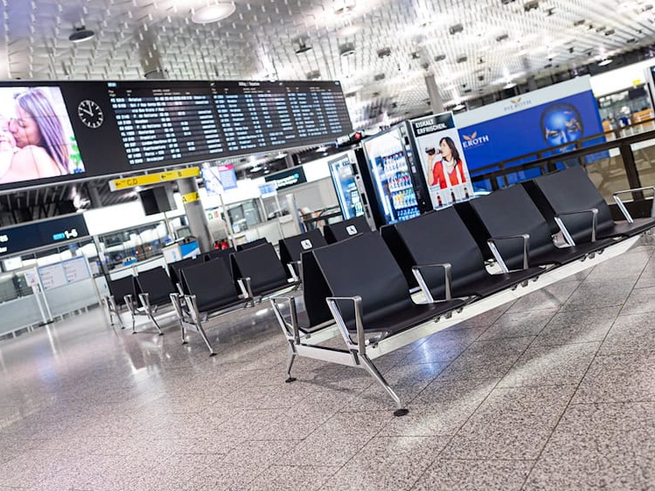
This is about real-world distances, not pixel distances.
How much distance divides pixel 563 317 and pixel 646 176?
3.90m

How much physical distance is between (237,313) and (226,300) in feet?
6.02

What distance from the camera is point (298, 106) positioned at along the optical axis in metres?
10.1

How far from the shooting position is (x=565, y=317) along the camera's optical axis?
13.3 feet

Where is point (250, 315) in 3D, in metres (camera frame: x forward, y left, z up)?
(8.03, 1.02, -0.92)

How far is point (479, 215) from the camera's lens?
170 inches

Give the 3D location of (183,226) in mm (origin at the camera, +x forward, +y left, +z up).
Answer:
(24128, 5734, 753)

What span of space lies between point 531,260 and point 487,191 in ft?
20.5

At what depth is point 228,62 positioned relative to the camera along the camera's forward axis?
1060 cm

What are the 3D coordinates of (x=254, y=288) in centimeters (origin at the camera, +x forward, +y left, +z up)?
(691, 83, -49)

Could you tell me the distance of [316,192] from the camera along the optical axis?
19.7m

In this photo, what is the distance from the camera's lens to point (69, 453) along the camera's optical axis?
3.82 meters

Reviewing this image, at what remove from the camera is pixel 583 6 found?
16108 mm

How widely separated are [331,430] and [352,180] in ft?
32.1

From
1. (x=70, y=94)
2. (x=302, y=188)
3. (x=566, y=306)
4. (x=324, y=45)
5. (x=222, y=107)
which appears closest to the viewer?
(x=566, y=306)

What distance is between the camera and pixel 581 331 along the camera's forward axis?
3657mm

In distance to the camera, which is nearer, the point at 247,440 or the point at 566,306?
the point at 247,440

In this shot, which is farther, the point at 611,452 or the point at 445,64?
the point at 445,64

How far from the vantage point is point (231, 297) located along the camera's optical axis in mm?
6829

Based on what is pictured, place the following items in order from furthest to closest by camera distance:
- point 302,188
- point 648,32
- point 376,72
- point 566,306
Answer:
point 648,32 > point 302,188 > point 376,72 > point 566,306

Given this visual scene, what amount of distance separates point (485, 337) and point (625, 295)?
3.15ft

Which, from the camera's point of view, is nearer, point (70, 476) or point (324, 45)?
point (70, 476)

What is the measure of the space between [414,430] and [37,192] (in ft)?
60.3
